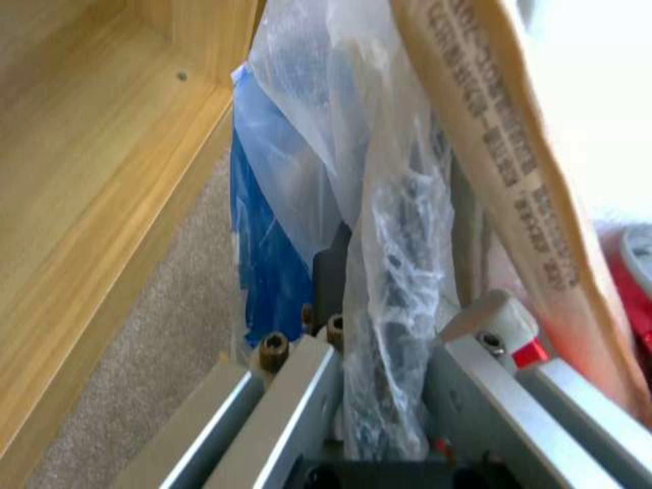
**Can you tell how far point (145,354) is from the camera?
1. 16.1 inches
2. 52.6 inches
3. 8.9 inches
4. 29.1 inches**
1

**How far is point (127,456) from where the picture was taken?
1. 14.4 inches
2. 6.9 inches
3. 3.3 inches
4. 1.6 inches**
1

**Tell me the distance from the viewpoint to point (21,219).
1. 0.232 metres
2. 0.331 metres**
2

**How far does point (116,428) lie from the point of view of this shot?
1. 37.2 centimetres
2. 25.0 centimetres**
1

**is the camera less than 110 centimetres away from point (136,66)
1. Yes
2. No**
1

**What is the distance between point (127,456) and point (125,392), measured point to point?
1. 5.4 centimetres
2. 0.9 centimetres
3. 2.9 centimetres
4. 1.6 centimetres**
1

